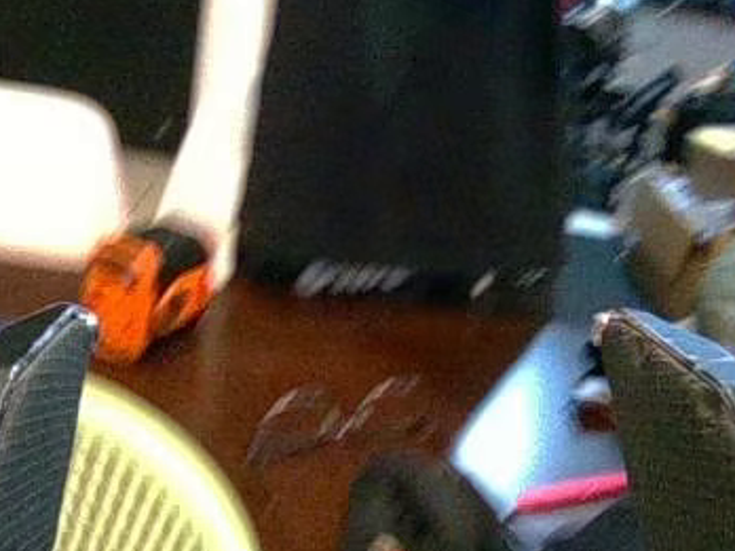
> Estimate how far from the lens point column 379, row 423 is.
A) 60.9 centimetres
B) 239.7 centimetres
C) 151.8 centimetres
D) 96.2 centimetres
A
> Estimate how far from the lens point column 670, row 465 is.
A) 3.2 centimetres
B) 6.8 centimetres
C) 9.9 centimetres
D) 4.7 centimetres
C
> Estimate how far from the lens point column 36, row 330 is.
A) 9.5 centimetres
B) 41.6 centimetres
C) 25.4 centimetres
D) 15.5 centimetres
A
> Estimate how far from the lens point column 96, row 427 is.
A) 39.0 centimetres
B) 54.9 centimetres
A
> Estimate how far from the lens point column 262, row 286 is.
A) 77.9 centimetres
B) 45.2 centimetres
A
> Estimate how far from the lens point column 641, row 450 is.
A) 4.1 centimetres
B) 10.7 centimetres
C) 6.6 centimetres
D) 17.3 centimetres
B
